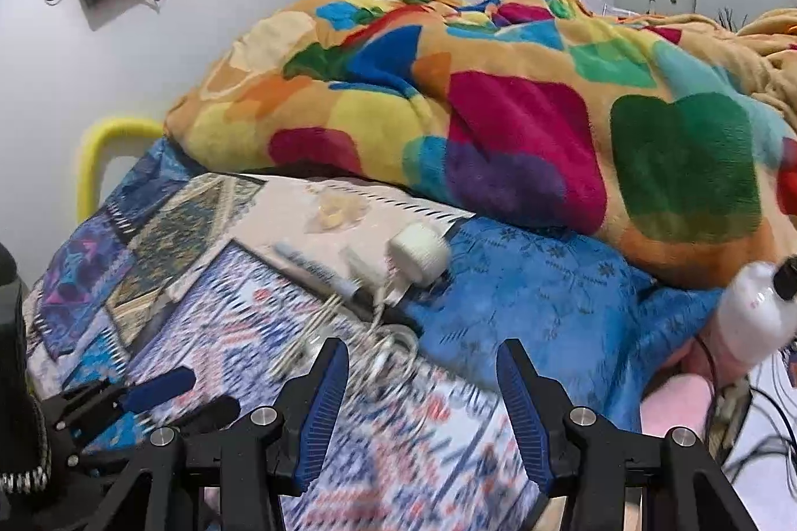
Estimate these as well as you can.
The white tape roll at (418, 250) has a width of 3.6 centimeters.
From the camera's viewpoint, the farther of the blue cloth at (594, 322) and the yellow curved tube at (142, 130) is the yellow curved tube.
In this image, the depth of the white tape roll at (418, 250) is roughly 21.0 centimeters.
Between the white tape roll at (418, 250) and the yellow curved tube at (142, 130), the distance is 124.7 centimeters.
